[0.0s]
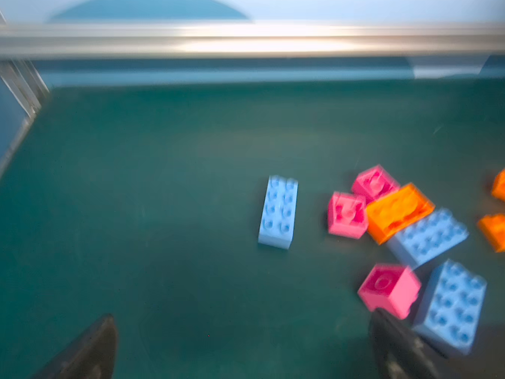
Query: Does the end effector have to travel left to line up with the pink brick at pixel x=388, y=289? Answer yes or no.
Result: No.
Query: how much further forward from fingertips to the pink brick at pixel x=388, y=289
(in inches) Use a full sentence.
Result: Along the tool axis, the pink brick at pixel x=388, y=289 sits beyond the tool tip by 3.2in.
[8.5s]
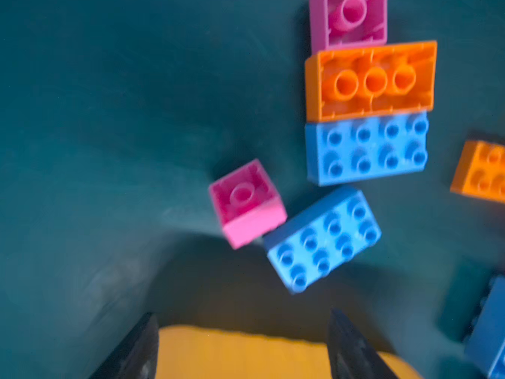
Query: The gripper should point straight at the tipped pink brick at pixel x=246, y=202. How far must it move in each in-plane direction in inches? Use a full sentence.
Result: Lining up the fingers on the tipped pink brick at pixel x=246, y=202 means moving them 0.2in to the right and 0.6in up.
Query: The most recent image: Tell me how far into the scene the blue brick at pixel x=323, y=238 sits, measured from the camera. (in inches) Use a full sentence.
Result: The camera sees the blue brick at pixel x=323, y=238 at a depth of 5.9in.
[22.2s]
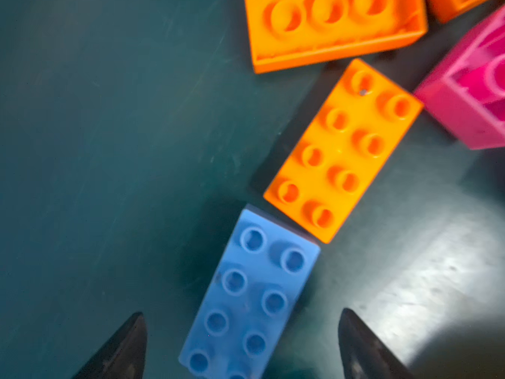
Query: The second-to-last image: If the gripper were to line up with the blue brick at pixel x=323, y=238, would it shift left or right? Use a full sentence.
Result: Aligning the TCP with the blue brick at pixel x=323, y=238 requires a shift to the right.
